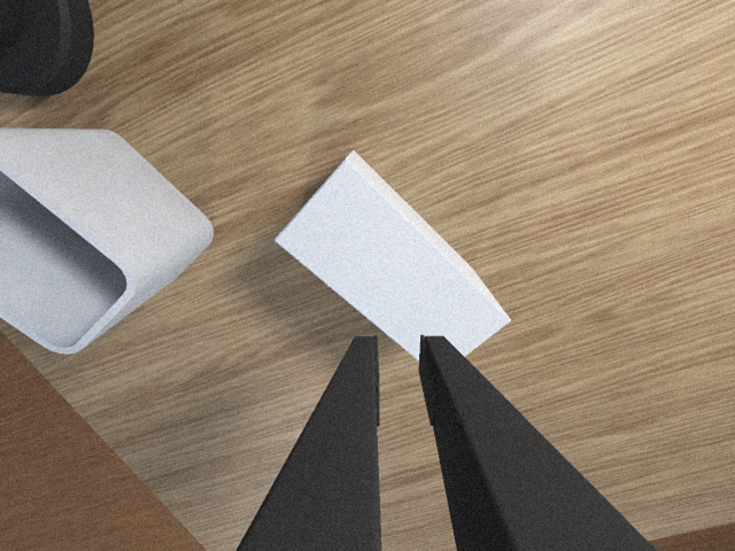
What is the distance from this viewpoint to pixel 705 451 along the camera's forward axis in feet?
1.075

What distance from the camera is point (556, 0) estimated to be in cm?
19.5

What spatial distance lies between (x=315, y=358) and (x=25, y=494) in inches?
67.34

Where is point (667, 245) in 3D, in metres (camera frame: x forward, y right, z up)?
(0.249, 0.218, 0.022)

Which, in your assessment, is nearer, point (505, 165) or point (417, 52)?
point (417, 52)

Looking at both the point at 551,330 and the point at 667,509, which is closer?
the point at 551,330

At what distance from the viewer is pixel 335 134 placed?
0.223 m

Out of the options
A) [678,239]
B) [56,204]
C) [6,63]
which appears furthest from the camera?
[678,239]

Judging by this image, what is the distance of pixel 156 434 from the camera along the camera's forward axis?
1.066ft

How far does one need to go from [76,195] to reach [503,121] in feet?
0.787

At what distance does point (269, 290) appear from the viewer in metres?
0.266

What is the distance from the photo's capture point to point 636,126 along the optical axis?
0.720 ft

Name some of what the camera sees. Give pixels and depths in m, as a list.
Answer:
- bin [103,210]: 0.172 m
- box [389,262]: 0.172 m

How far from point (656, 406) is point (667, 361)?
1.97 inches

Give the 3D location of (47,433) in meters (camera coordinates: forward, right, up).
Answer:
(1.142, -1.062, -0.524)

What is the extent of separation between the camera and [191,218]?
228mm

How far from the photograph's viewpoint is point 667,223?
0.798 ft

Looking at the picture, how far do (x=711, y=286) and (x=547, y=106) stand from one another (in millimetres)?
194
